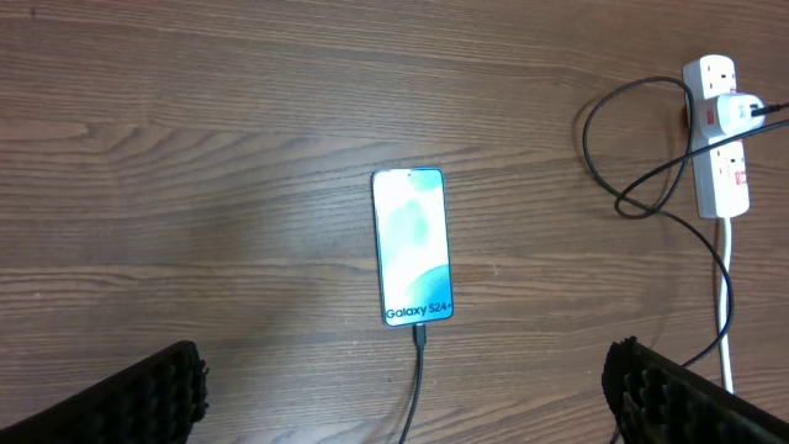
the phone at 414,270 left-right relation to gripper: Right.
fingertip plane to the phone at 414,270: 27.7 centimeters.
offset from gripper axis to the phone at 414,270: 2.0 centimeters to the right, then 15.2 centimeters down.
